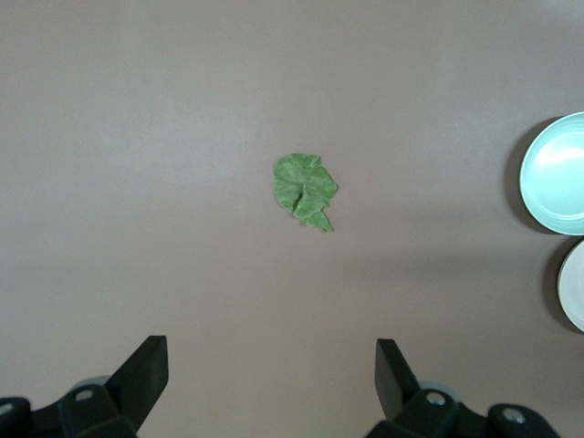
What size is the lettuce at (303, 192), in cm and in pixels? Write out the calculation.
Real span: about 11.3 cm
Edge pixels: (300, 221), (308, 154)
Span in the image = sqrt((308 - 300)^2 + (221 - 154)^2) = 67 px
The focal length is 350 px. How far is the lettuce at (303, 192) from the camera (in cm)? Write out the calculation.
Depth = focal length * real span / span in the image = 350 * 11.3 / 67 = 59.0 cm
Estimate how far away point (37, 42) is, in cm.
59.3
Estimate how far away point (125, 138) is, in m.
0.609
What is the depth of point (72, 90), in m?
0.601
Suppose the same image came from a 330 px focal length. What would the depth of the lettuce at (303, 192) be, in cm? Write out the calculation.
Depth = focal length * real span / span in the image = 330 * 11.3 / 67 = 55.7 cm
